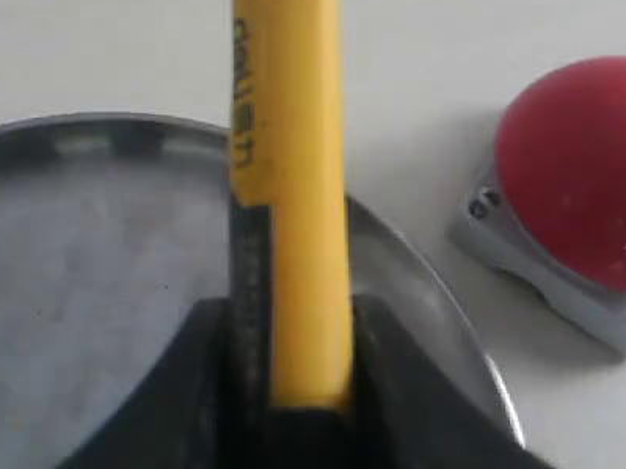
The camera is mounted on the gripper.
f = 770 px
For this image, determine the depth of the spot at <385, 8>. [m] No need to be exact. Number only.
0.35
Please tell me the depth of the spot at <49, 61> as seen from the camera. [m] No need to be exact. Number only.
0.31
Estimate the distance that separates the spot at <272, 229> and the spot at <120, 273>. [m] No need to be exact. Number only.
0.20
Am I right that the spot at <120, 273> is closer to the camera than the spot at <272, 229>, or not?
Nope.
